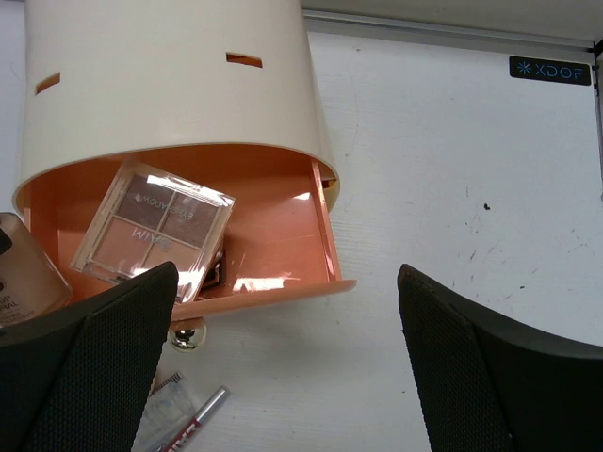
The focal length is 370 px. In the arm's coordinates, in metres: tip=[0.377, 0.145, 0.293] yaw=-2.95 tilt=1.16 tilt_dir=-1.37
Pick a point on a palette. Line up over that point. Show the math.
Palette: at (155, 217)
Going straight down, the gripper lands at: (290, 288)
Error right in the picture: about -0.075 m
Error up in the picture: about 0.037 m
Picture right, in the arm's axes = (cos(yaw), sin(yaw)) = (cos(-2.95), sin(-2.95)) = (-0.982, -0.190)
Picture up, in the arm's axes = (-sin(yaw), cos(yaw)) = (0.190, -0.982)
Move = error right * picture right + error up * picture up = -0.075 * (-0.982, -0.190) + 0.037 * (0.190, -0.982) = (0.081, -0.022) m
Goal = tip + move = (0.377, 0.145) + (0.081, -0.022) = (0.458, 0.123) m
Distance to move = sqrt(0.081^2 + (-0.022)^2) = 0.084 m
Lined up before the move (within 0.02 m)? 0.084 >= 0.02, so no
